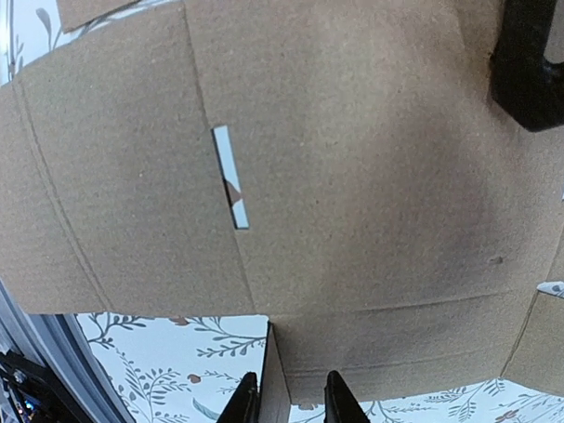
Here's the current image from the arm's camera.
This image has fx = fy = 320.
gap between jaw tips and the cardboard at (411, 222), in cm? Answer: roughly 6.3 centimeters
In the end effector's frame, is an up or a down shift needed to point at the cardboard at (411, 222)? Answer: up
